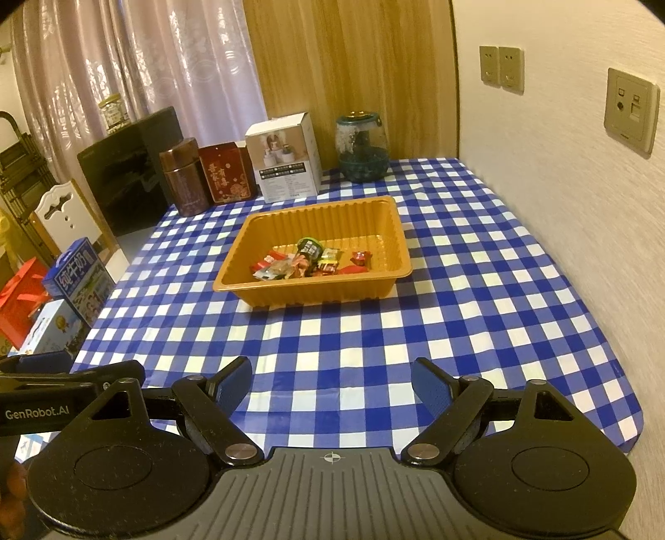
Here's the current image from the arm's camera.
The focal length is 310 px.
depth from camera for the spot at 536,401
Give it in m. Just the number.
0.069

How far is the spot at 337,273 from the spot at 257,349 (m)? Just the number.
0.158

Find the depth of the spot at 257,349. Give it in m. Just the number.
0.404

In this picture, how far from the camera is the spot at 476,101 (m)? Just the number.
0.582

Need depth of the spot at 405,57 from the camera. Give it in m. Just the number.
0.597

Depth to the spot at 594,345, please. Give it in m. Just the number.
0.299

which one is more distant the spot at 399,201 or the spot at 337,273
spot at 399,201

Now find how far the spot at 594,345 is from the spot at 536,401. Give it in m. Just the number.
0.374

